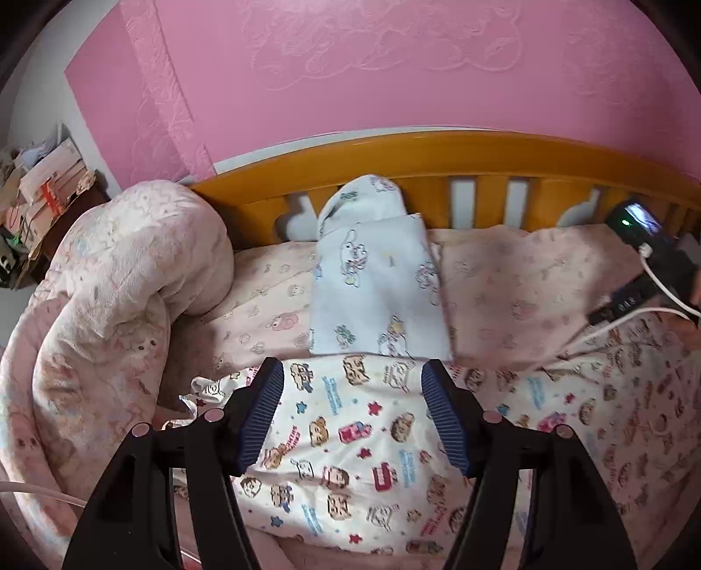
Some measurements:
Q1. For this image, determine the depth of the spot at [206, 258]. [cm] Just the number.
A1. 34.5

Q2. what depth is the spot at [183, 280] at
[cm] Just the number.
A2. 31.3

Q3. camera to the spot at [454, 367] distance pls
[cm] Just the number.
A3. 25.1

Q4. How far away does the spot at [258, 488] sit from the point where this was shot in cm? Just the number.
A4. 22.5

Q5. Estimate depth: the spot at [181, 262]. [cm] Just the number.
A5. 28.4

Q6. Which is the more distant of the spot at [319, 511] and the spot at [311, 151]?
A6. spot at [311, 151]

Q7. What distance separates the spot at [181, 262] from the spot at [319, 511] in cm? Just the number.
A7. 32.3

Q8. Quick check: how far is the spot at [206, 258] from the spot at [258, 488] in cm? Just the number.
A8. 30.8

